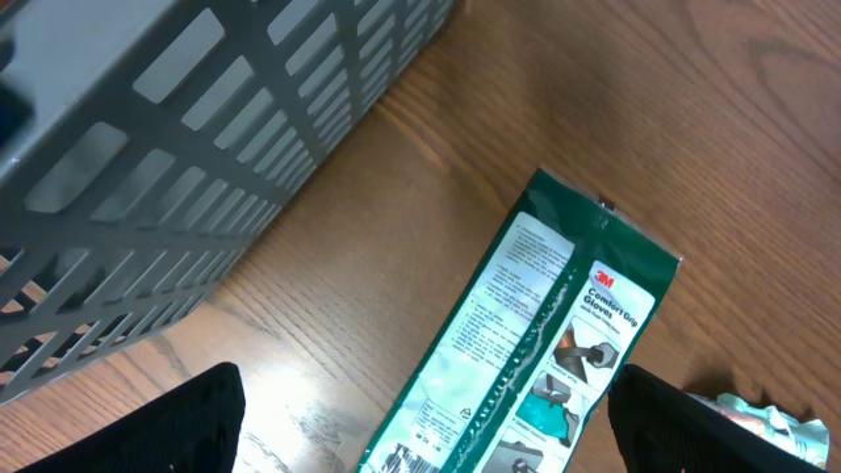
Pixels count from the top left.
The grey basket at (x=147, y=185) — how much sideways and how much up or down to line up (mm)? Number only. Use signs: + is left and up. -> [83, 30]
